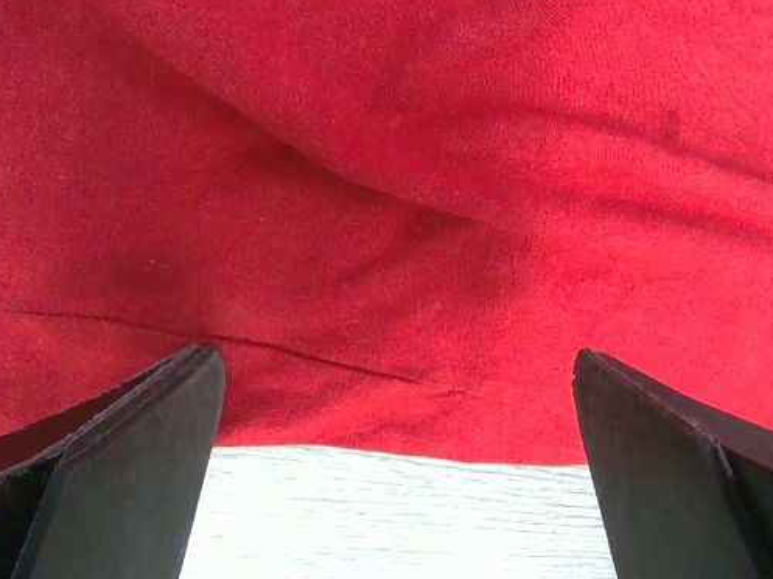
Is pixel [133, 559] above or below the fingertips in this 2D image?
Below
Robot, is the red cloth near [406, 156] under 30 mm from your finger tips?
No
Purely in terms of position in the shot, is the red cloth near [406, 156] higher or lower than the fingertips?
Higher
